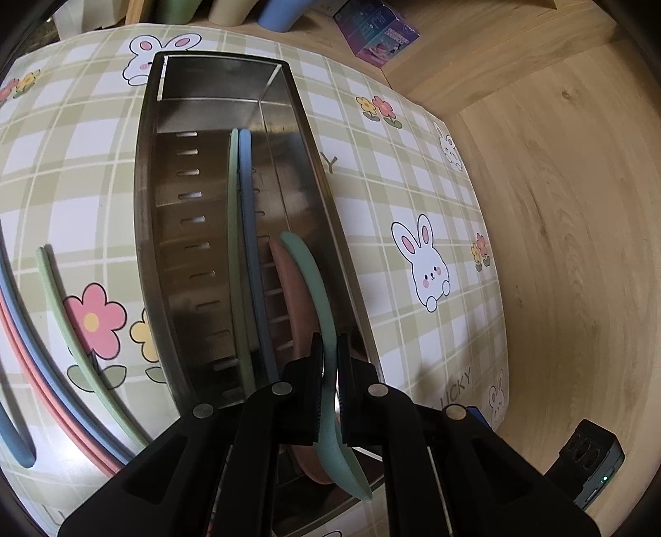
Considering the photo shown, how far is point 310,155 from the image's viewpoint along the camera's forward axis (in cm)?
13.0

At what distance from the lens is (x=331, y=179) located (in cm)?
19.1

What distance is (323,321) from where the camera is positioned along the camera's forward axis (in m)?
0.12

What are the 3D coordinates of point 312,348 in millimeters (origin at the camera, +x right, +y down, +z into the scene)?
(-7, 32, 107)

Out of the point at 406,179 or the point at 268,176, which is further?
the point at 406,179

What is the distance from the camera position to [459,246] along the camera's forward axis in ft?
0.97

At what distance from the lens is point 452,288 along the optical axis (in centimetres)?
26.3

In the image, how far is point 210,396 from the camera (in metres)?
0.11

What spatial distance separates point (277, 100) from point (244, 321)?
0.15 m

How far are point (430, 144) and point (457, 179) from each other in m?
0.07

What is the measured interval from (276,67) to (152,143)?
0.11 meters

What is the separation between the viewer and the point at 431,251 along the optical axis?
25.1cm

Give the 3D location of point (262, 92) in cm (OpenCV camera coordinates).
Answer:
(-5.2, -14.2, 15.6)

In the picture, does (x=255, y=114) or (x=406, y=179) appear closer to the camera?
(x=255, y=114)

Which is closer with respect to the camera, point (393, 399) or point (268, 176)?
point (393, 399)

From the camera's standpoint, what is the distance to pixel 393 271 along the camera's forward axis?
0.685ft

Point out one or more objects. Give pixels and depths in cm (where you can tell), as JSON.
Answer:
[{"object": "green spoon", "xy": [307, 272], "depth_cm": 12.9}, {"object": "green chopstick", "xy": [234, 231], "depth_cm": 13.8}, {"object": "purple box", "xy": [376, 30]}, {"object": "pink spoon", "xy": [288, 289], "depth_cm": 13.2}, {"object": "long steel utensil box", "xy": [165, 231], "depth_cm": 11.5}]

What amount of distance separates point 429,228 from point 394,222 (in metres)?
0.06
